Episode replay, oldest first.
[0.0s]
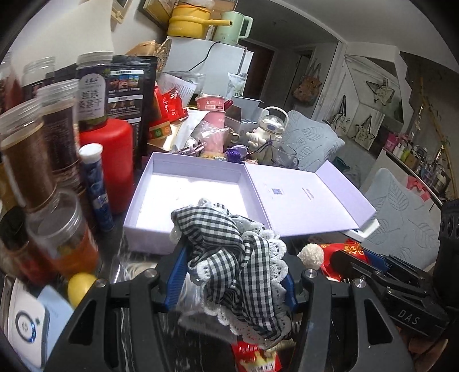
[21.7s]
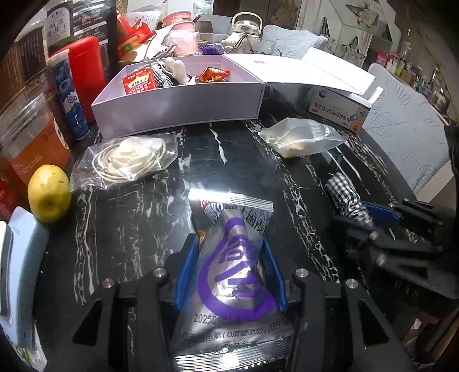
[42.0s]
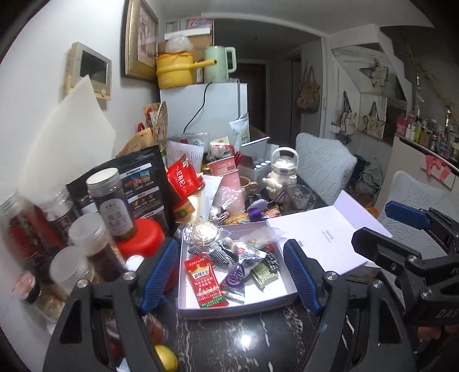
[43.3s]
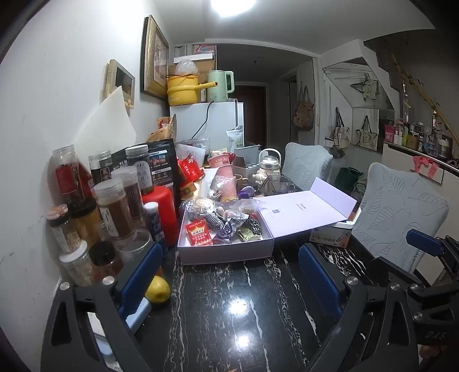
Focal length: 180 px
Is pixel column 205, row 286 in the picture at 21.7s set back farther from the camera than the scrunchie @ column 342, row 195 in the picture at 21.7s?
no

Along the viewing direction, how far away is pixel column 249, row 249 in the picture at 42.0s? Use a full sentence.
The camera sees pixel column 249, row 249 in the picture at 42.0s at a depth of 14 inches.

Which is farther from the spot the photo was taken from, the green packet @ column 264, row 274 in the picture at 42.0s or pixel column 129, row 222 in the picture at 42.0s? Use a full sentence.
Checking the green packet @ column 264, row 274 in the picture at 42.0s against pixel column 129, row 222 in the picture at 42.0s, the farther from the camera turns out to be the green packet @ column 264, row 274 in the picture at 42.0s.

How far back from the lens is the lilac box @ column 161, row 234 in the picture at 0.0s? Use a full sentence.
From the lens, the lilac box @ column 161, row 234 in the picture at 0.0s is about 9 inches away.

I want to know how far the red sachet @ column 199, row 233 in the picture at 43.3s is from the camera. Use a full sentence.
The camera's distance to the red sachet @ column 199, row 233 in the picture at 43.3s comes out to 18 inches.

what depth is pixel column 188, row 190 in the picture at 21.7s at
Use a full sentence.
Pixel column 188, row 190 in the picture at 21.7s appears at a camera distance of 6 inches.

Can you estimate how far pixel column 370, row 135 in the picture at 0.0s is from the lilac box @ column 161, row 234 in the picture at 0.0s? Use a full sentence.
Going straight from the lilac box @ column 161, row 234 in the picture at 0.0s to pixel column 370, row 135 in the picture at 0.0s covers 111 inches.

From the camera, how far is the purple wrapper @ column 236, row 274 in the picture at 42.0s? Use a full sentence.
The camera's distance to the purple wrapper @ column 236, row 274 in the picture at 42.0s comes out to 13 inches.

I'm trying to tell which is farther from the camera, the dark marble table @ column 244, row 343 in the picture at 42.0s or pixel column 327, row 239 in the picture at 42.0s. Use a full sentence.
Comparing the dark marble table @ column 244, row 343 in the picture at 42.0s with pixel column 327, row 239 in the picture at 42.0s, the object at greater depth is pixel column 327, row 239 in the picture at 42.0s.

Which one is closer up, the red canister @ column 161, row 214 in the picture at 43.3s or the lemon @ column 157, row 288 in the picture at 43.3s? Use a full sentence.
For the red canister @ column 161, row 214 in the picture at 43.3s versus the lemon @ column 157, row 288 in the picture at 43.3s, closer to the camera is the lemon.

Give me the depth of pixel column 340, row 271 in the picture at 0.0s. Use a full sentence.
The image puts pixel column 340, row 271 in the picture at 0.0s at a depth of 5 inches.

